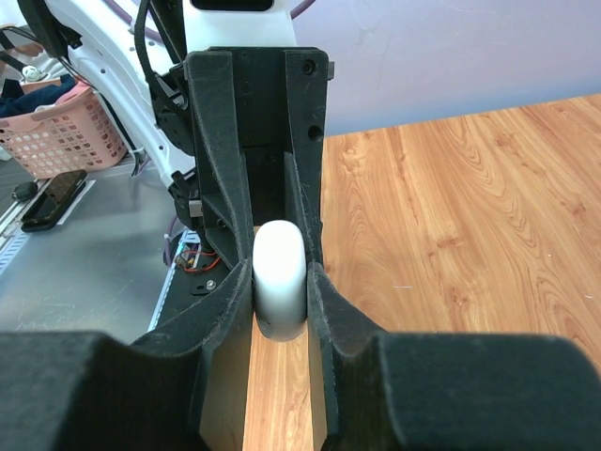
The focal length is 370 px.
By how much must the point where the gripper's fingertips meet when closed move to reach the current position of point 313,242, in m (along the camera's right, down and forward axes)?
(0.013, -0.011, 0.016)

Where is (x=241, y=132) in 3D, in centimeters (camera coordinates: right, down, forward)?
(-3.0, -4.9, 19.6)

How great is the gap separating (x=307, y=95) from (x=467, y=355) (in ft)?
0.540

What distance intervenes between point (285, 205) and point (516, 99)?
70.5 cm

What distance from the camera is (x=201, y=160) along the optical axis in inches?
7.71

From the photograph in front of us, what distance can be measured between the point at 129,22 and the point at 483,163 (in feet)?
1.771

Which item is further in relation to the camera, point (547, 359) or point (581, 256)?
point (581, 256)

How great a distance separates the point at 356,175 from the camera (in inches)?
25.30

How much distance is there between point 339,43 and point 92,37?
426 mm

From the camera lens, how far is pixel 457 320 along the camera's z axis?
41.5 centimetres

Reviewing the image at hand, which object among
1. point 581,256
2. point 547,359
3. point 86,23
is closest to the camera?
point 547,359

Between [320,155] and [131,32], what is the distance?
0.277 meters

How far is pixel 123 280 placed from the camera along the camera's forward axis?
568 millimetres

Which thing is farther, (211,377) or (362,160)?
(362,160)

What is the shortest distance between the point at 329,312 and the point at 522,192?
553 mm

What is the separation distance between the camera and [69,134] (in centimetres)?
76.6

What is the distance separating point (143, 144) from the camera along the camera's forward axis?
0.452 metres

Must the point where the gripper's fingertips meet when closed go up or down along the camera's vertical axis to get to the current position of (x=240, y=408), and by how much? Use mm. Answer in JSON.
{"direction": "down", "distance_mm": 33}

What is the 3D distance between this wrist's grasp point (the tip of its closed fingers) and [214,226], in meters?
0.077

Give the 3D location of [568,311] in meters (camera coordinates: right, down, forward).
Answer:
(0.297, 0.097, 0.397)

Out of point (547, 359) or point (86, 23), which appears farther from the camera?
point (86, 23)

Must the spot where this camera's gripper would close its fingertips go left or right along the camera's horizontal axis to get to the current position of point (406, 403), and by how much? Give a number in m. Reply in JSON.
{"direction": "right", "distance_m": 0.016}

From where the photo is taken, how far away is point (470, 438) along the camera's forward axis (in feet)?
0.095

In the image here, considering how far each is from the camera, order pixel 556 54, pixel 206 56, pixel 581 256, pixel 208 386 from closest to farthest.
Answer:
pixel 208 386, pixel 206 56, pixel 581 256, pixel 556 54

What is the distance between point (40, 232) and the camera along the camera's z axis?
71.3 cm

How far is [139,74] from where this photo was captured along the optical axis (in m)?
0.342

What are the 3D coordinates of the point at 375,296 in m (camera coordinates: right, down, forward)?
(0.097, 0.092, 0.460)
